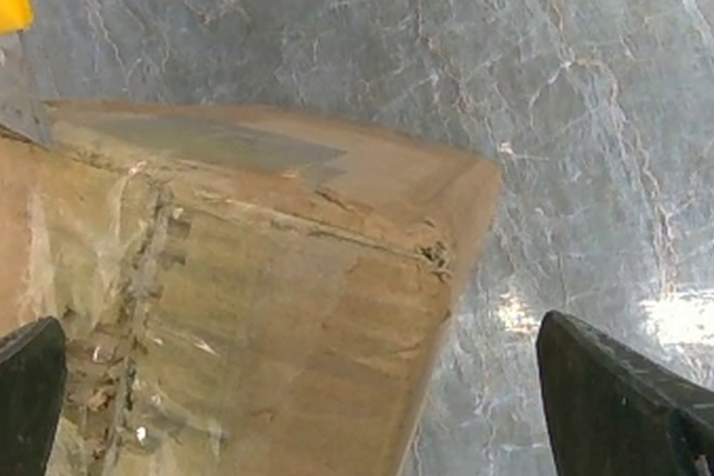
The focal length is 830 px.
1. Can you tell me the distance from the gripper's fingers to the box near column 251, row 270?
about 1.9 cm
